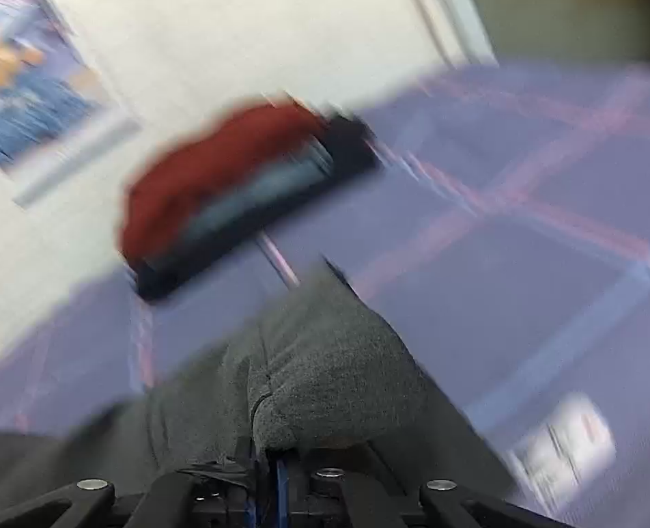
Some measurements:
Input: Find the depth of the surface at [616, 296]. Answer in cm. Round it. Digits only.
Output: 23
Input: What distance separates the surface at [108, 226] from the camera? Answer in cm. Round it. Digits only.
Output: 69
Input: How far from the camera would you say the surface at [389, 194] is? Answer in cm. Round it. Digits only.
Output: 45
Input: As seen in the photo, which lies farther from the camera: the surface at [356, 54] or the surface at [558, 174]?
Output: surface at [356, 54]
